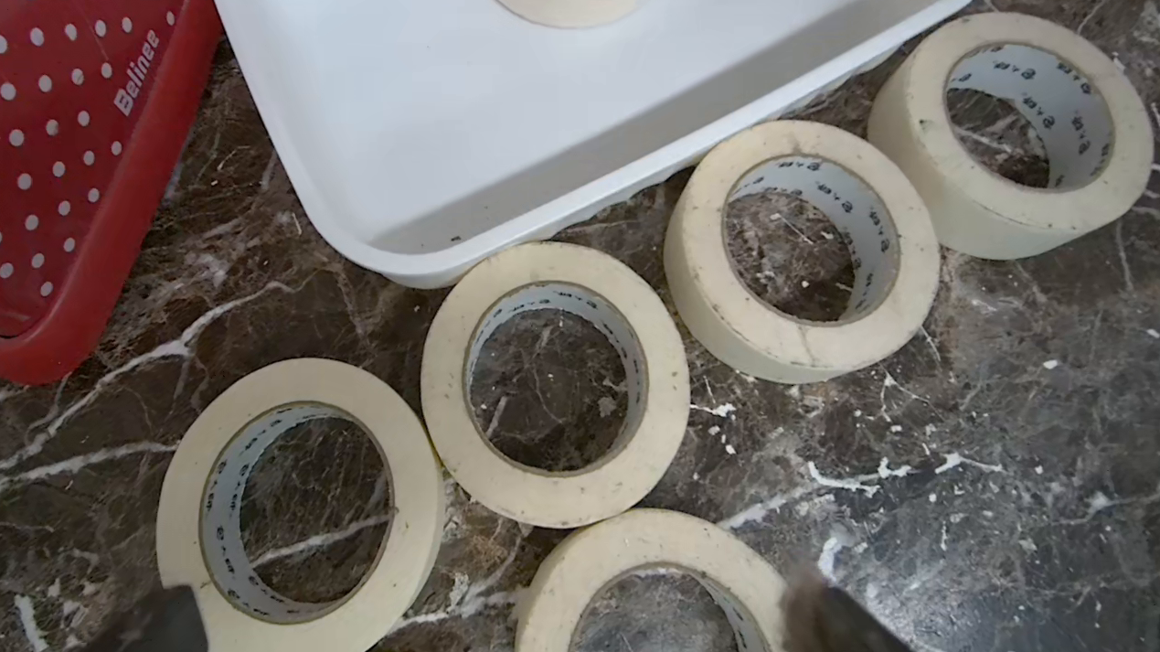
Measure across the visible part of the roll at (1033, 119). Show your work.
Actual size ≈ 12.1 cm
Endpoints: (922, 197), (1114, 64)
Size in pixels = √((1114 - 922)² + (197 - 64)²) = 234 px
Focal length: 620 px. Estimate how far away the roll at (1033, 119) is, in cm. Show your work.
Distance from the camera = focal length · actual size / size in pixels = 620 · 12.1 / 234 = 32.1 cm
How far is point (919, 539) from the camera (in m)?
0.278
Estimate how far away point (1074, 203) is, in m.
0.287
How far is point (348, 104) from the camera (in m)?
0.348
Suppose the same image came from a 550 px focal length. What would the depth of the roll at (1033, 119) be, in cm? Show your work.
Distance from the camera = focal length · actual size / size in pixels = 550 · 12.1 / 234 = 28.4 cm
